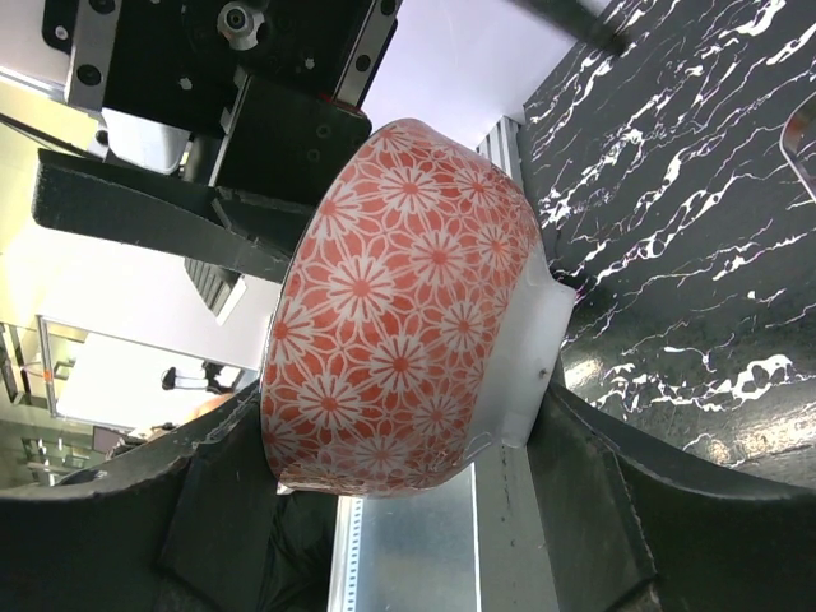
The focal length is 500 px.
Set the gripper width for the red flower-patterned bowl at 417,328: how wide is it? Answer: 6.7 cm
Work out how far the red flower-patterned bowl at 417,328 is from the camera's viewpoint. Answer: 10.6 cm
